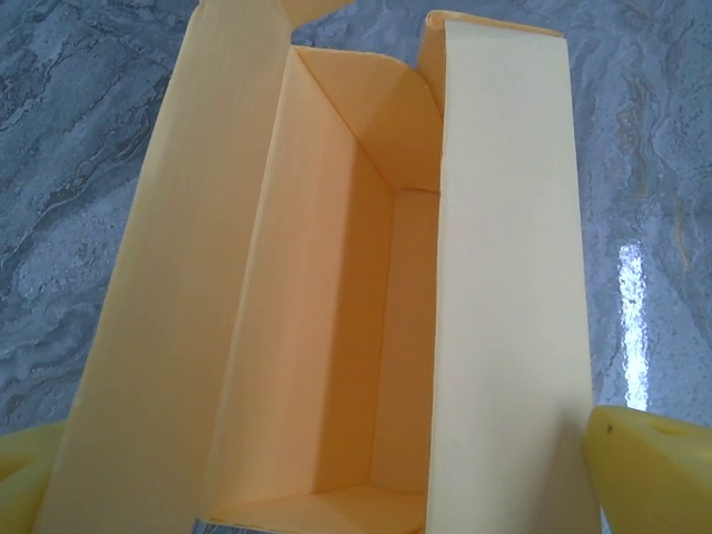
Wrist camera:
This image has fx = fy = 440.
Q: Quick one: depth of point <164, 373> in meters?
A: 0.091 m
Q: Distance, point <112, 394> to point <55, 114> in meters?
A: 0.289 m
Q: Please report the distance between the lens and point <424, 136>. Give it in meters.
A: 0.171 m
Q: How far does point <581, 460> lie from the point of view of this shot in meters?
A: 0.089 m
Q: Taking depth into account, what's the distance between point <164, 373> and point <375, 120> in meters?
A: 0.118 m
